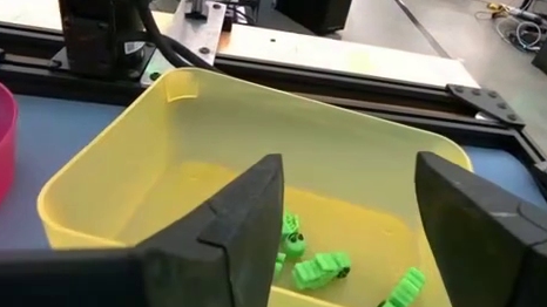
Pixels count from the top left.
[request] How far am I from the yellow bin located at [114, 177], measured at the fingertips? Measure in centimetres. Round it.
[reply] The yellow bin located at [114, 177] lies roughly 14 centimetres from the fingertips.
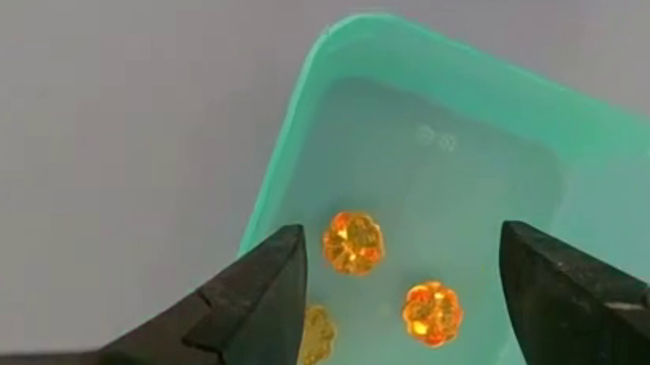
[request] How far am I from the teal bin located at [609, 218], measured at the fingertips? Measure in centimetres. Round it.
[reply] The teal bin located at [609, 218] lies roughly 12 centimetres from the fingertips.
